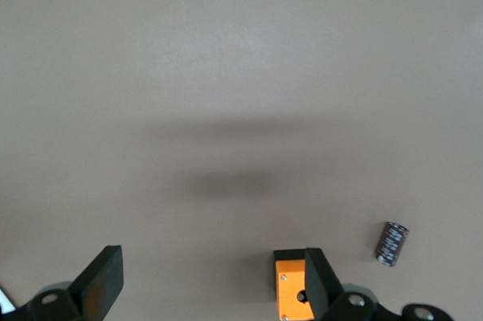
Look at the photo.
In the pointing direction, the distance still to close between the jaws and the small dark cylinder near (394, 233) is 29.2 cm.
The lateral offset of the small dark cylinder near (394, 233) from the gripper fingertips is 25.3 cm right.
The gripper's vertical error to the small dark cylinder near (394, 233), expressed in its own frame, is 11.5 cm down.
